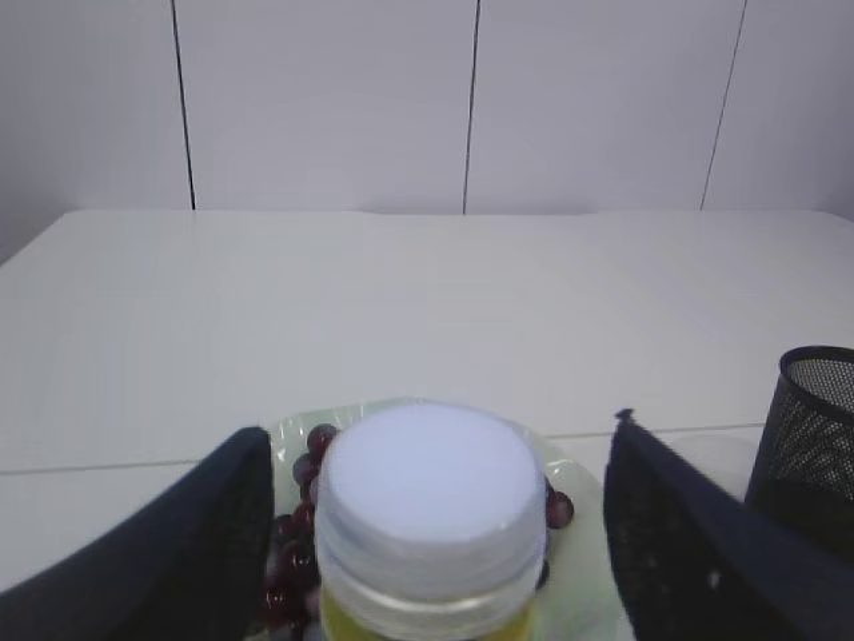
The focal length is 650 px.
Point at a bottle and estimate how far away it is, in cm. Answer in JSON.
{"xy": [431, 520], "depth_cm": 10.3}
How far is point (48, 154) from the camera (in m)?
0.88
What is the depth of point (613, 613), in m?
0.28
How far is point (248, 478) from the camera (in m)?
0.10
